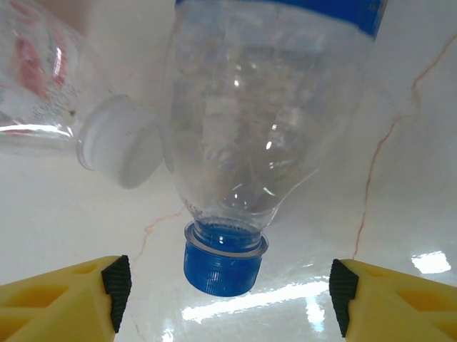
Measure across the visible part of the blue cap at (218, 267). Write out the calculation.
True size ≈ 2.8 cm
Endpoints: (184, 269), (260, 266)
Size in the image = √((260 − 184)² + (269 − 266)²) = 76 px
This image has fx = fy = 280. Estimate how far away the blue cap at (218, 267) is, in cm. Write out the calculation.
Distance from the camera = focal length × true size / size in the image = 280 × 2.8 / 76 = 10.3 cm
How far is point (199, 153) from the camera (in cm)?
9.0
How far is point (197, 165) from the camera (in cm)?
9.2
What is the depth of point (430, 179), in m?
0.111
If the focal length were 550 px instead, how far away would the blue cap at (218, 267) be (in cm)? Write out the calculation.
Distance from the camera = focal length × true size / size in the image = 550 × 2.8 / 76 = 20.3 cm
